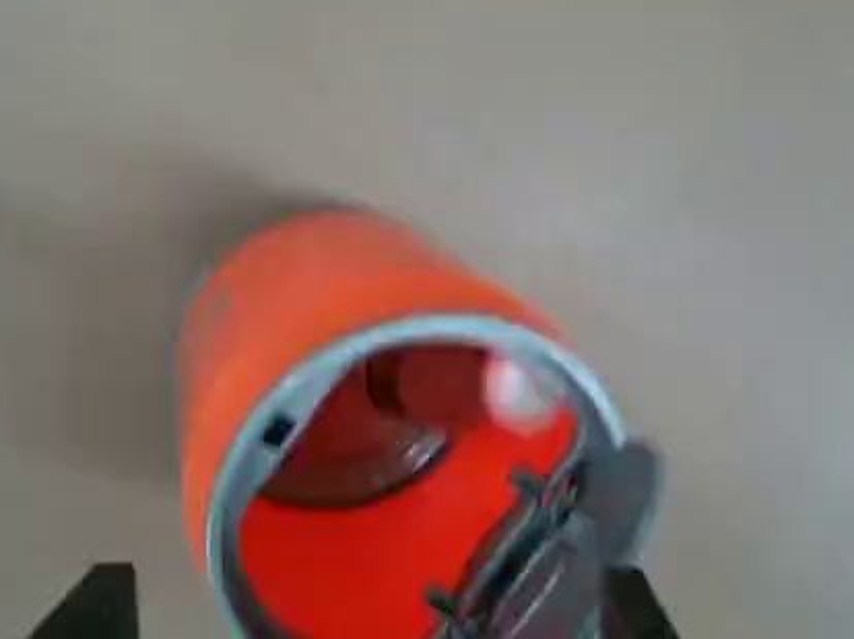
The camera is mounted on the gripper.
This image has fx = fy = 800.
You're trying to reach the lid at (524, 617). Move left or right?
right

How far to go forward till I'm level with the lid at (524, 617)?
~0.089 m

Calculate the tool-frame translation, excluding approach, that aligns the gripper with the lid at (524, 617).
right 0.041 m and down 0.054 m

